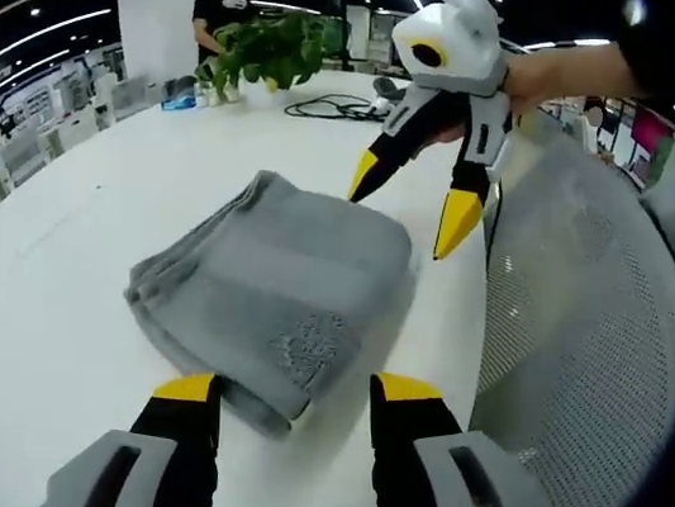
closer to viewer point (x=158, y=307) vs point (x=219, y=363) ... point (x=219, y=363)
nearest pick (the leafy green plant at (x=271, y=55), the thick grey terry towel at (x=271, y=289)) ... the thick grey terry towel
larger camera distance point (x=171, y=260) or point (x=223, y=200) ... point (x=223, y=200)
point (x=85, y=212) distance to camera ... 277 millimeters
